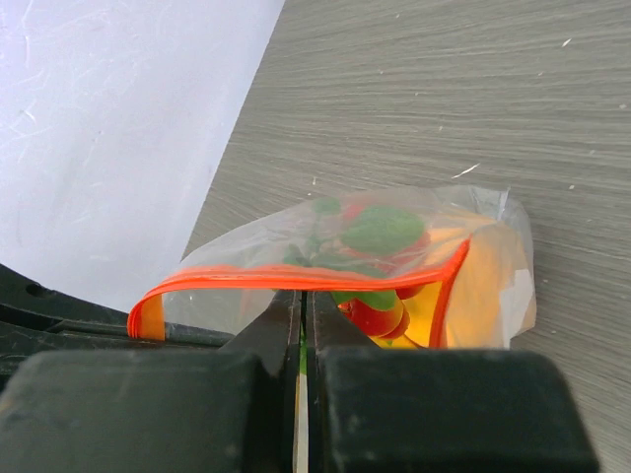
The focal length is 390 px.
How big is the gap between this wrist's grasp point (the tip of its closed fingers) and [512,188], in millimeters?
231

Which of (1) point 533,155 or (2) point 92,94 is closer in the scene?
(1) point 533,155

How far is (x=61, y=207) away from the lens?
0.56 metres

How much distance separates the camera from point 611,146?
0.26 metres

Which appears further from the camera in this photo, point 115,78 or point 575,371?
point 115,78

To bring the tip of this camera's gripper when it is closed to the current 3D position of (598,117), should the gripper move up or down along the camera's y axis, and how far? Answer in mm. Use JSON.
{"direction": "up", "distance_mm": 106}

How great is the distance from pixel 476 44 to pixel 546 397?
1.339 feet

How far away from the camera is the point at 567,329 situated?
0.833ft

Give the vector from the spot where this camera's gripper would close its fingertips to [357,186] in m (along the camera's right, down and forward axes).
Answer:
(0.053, -0.076, 0.269)

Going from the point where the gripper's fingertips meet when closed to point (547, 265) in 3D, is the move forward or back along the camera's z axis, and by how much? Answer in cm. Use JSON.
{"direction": "forward", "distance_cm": 12.3}

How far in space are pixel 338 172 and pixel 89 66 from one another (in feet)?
1.29

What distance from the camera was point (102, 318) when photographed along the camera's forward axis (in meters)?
0.14

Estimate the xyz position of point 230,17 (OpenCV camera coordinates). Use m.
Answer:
(-0.135, -0.376, 0.645)

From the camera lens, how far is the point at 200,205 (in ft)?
2.30

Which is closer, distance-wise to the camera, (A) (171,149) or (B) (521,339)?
(B) (521,339)

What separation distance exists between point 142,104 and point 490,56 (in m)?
0.49

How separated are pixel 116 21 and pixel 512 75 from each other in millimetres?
526

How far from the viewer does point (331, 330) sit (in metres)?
0.09

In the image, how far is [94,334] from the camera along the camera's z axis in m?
0.14

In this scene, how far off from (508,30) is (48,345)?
16.02 inches

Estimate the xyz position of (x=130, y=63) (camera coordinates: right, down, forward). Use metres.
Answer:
(-0.267, -0.264, 0.571)

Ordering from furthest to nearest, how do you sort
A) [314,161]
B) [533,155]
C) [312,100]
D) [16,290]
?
[312,100] → [314,161] → [533,155] → [16,290]

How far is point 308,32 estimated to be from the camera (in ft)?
1.86

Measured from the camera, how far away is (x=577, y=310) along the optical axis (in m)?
0.25

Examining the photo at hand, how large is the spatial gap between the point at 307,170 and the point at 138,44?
0.34 meters

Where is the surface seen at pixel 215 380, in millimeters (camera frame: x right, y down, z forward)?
(-8, 12, 33)

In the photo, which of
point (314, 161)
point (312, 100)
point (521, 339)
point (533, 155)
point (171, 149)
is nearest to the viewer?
point (521, 339)
